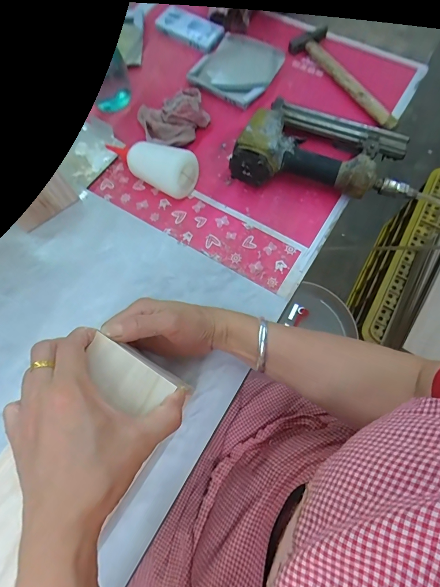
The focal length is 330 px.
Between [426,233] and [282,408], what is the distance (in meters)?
0.700

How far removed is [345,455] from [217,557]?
237 mm

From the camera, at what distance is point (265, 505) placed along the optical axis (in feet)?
1.155

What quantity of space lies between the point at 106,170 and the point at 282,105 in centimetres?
29.6

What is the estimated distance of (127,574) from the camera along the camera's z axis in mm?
331

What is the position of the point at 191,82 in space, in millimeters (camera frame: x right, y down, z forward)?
(-49, -368, 569)

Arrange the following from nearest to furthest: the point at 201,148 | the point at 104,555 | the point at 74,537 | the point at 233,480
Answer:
the point at 74,537 < the point at 104,555 < the point at 233,480 < the point at 201,148

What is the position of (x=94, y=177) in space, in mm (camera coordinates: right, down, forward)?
(-199, -184, 518)

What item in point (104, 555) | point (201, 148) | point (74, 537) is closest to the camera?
point (74, 537)

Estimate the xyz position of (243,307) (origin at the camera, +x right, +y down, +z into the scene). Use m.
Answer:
(0.031, 0.018, 0.420)

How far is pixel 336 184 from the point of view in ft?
1.480

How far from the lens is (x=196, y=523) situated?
1.367ft

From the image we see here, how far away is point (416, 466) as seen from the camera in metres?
0.176

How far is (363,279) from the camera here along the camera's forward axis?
1.114m

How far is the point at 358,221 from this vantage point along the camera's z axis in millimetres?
1145

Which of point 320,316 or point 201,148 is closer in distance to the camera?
point 201,148

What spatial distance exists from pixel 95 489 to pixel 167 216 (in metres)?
0.370

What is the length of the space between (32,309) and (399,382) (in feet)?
1.424

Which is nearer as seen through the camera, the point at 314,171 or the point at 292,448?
the point at 292,448

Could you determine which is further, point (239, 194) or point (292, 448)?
point (239, 194)

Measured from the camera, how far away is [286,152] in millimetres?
452

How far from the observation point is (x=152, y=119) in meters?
0.520

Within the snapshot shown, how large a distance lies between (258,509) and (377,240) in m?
1.088
